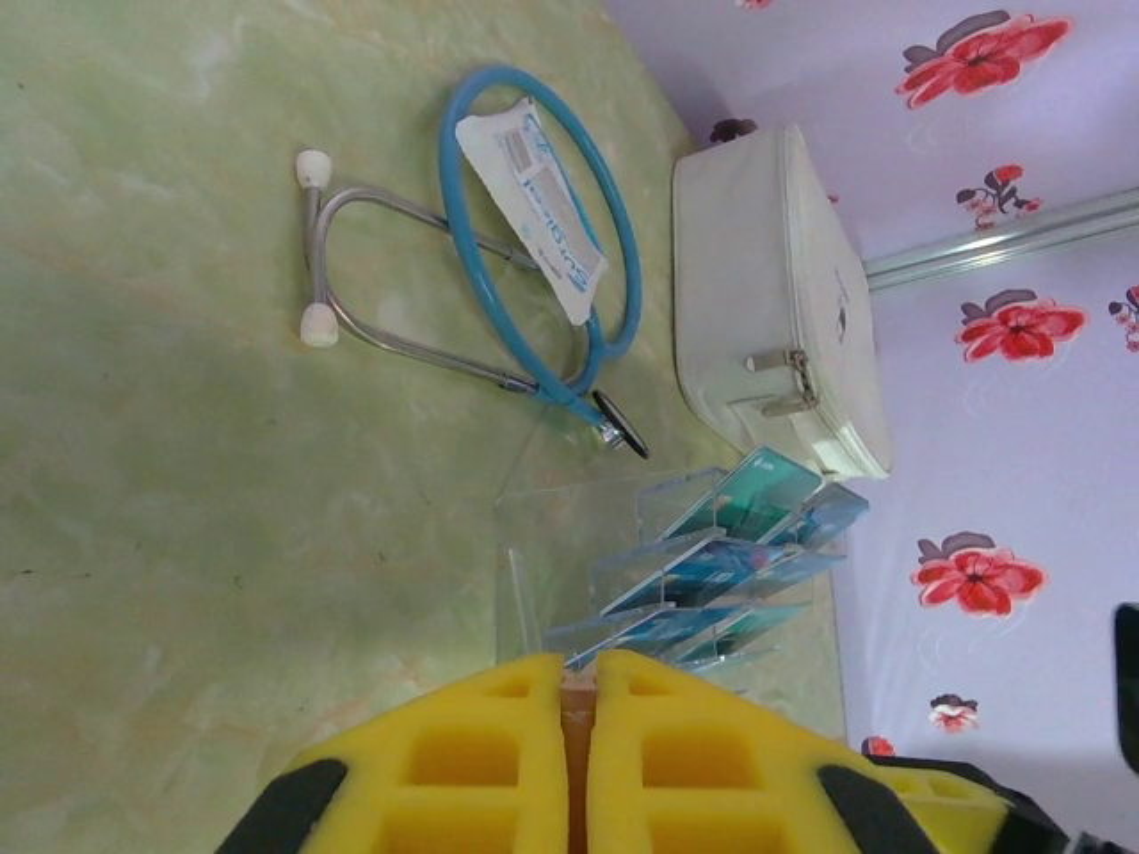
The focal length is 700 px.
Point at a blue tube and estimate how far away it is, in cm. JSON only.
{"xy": [500, 75], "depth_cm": 34.1}
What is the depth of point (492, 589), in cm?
28.6
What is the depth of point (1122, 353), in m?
0.70
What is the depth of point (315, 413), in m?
0.23
